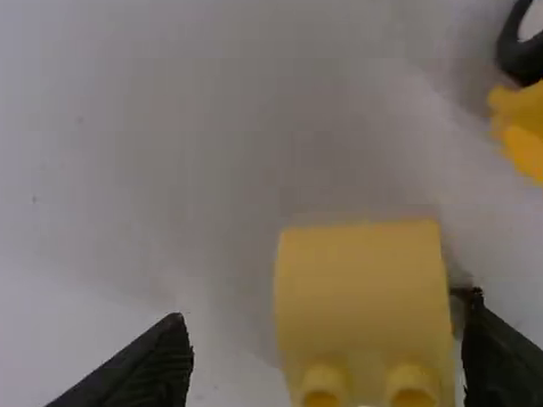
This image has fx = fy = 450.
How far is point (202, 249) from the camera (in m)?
0.098
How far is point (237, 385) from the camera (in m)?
0.113
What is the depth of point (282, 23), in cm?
7.9
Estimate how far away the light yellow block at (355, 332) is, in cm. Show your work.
Physical size ≈ 3.0 cm
Edge pixels: (277, 336), (452, 328)
Apparent size = sqrt((452 - 277)^2 + (336 - 328)^2) = 175 px
Depth = focal length * physical size / apparent size = 450 * 3.0 / 175 = 7.7 cm
